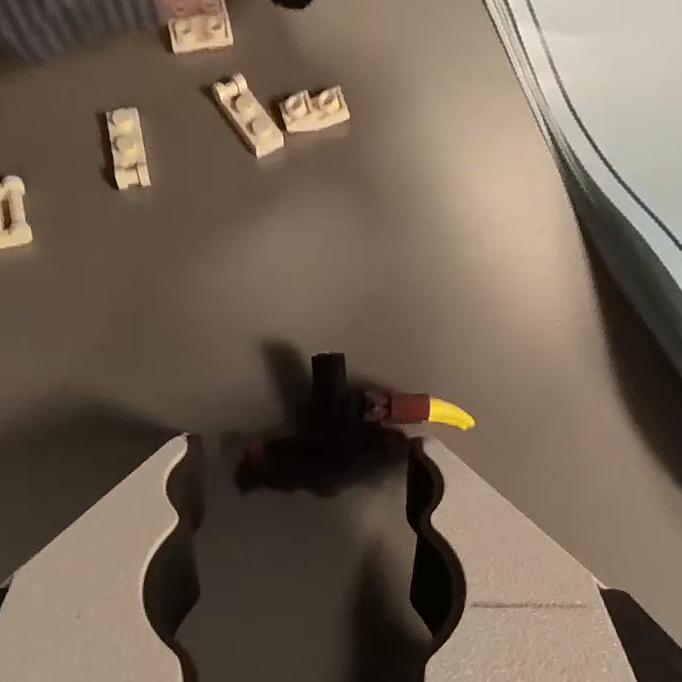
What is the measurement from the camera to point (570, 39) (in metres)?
0.22

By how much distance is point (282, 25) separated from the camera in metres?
0.22

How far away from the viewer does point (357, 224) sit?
184 mm

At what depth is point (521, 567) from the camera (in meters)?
0.09
